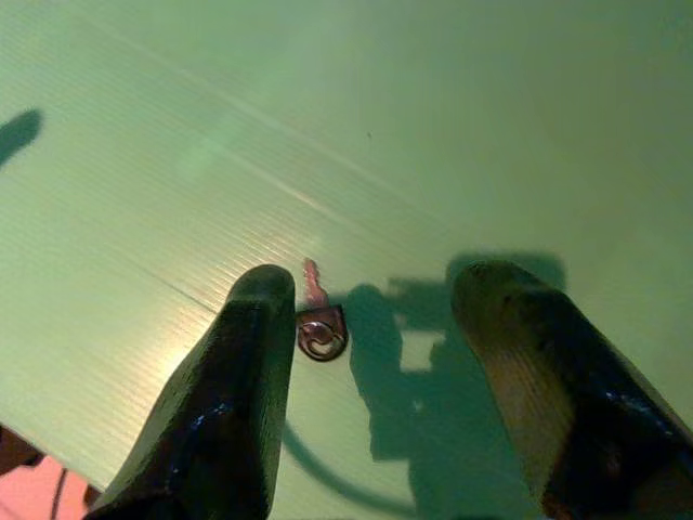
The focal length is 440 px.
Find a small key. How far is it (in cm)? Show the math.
Location: (323, 335)
Opposite edges: (302, 311), (342, 308)
Size in pixels = sqrt((342 - 302)^2 + (311 - 308)^2) = 40 px
Actual size: about 1.6 cm
Depth = focal length * actual size / size in pixels = 440 * 1.6 / 40 = 17.6 cm
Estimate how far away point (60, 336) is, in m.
0.175
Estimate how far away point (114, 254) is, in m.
0.181
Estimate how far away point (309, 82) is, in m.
0.197
